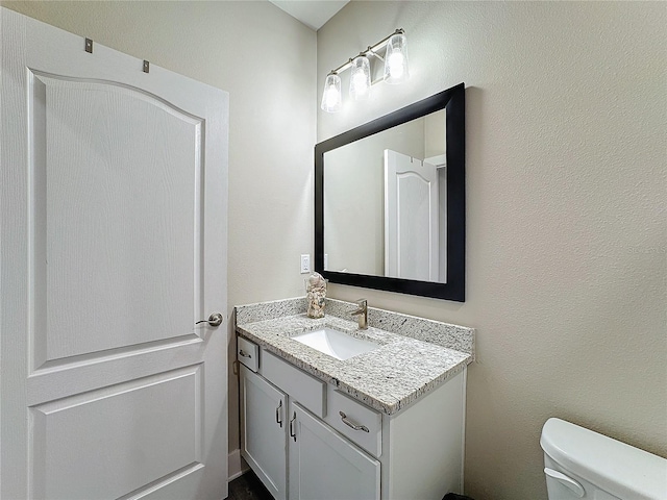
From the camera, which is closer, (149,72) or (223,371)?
(149,72)

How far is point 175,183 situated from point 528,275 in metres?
1.46

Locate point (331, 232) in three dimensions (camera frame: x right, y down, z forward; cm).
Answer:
(-1, -11, 185)

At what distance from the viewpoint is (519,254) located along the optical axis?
1076 mm

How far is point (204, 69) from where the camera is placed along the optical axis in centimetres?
150

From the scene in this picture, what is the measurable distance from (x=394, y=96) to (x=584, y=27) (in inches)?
29.3

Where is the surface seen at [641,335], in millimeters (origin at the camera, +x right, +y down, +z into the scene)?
(887, 248, 844)

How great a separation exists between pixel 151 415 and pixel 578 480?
59.2 inches

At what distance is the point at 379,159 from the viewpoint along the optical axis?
62.1 inches

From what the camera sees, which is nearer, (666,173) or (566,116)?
(666,173)

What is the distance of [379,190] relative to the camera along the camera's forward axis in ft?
5.22

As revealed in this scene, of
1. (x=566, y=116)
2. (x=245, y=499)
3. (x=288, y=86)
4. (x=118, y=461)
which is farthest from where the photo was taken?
(x=288, y=86)

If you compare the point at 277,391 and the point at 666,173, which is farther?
the point at 277,391

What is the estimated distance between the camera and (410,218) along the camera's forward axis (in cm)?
146

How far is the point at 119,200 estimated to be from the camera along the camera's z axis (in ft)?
3.77

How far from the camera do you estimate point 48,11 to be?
1.12m

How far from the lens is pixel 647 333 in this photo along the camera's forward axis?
2.74ft

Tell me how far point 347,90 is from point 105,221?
142 cm

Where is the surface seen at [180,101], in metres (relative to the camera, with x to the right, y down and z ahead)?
(-0.67, -0.65, 1.29)

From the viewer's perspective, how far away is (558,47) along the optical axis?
3.23ft

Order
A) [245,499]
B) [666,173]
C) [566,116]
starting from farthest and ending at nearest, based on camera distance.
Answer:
1. [245,499]
2. [566,116]
3. [666,173]

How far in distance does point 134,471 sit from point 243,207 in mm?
1258

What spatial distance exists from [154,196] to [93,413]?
0.87m
